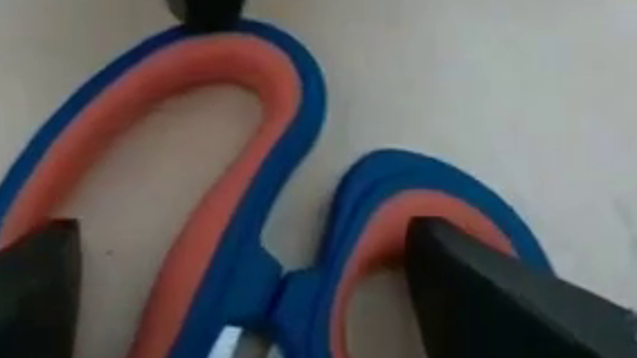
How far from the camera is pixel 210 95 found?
10.3 cm

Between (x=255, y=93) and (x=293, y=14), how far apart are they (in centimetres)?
1.4

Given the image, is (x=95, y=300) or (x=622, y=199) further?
(x=622, y=199)

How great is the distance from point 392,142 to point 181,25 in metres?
0.034

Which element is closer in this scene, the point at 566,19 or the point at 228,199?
the point at 228,199

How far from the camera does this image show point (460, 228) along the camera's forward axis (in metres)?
0.108

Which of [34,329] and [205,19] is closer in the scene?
[34,329]

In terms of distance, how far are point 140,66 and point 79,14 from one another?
13 mm

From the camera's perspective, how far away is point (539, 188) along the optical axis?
0.362 feet

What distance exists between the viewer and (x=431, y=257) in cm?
10.3

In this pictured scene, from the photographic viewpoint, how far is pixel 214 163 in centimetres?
10.1

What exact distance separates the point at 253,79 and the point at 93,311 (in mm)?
38

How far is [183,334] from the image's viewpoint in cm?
8.9

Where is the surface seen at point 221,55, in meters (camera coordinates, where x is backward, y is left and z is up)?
(-0.100, 0.014, 0.017)

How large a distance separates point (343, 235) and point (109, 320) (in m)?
0.032

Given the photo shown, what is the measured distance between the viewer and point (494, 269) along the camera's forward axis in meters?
0.094

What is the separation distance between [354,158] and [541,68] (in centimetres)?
3.3

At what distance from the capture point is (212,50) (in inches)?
3.92

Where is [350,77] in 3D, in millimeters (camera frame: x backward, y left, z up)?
(-108, -4, 15)

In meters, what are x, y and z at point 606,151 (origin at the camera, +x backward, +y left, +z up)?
(-0.115, -0.041, 0.004)

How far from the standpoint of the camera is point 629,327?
0.081 meters
